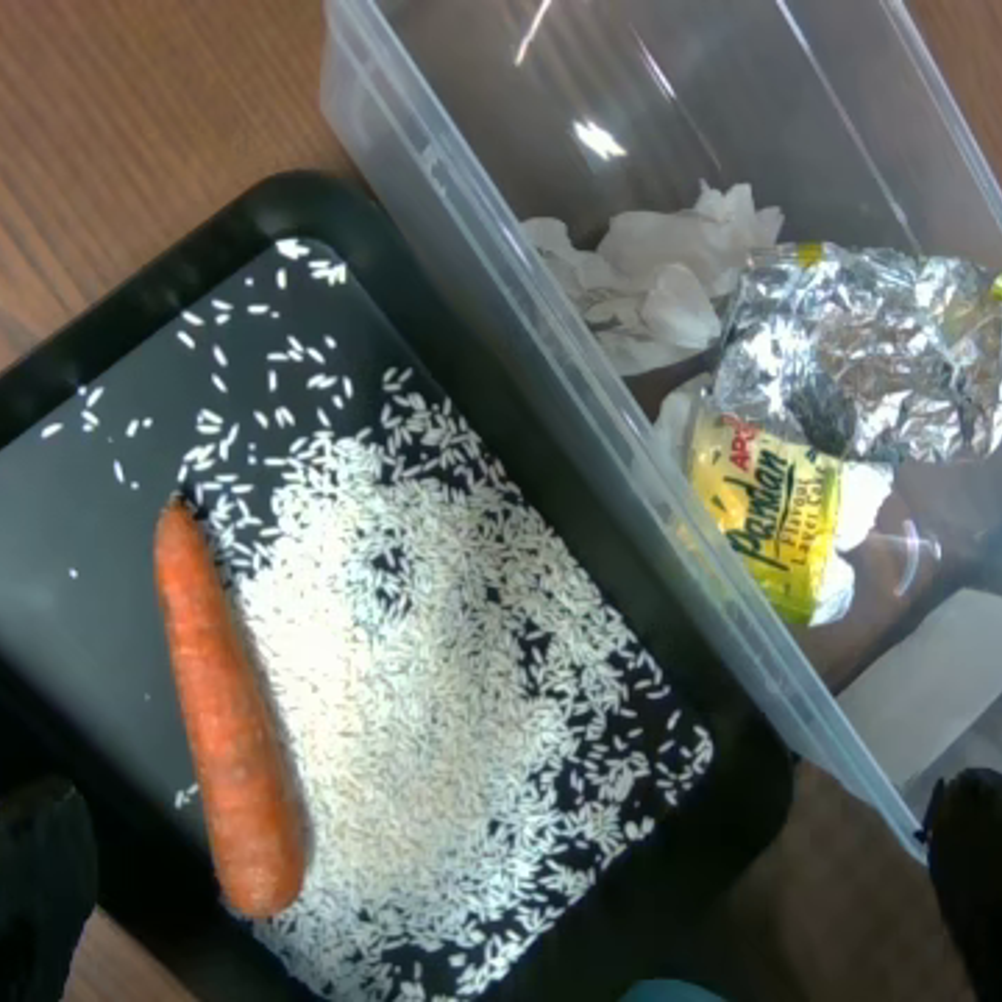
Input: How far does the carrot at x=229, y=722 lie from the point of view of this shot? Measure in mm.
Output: Roughly 272 mm.
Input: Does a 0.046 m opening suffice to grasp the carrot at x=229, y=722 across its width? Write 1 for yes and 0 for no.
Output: 1
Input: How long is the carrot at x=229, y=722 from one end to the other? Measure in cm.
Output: Around 12.7 cm, longest side.
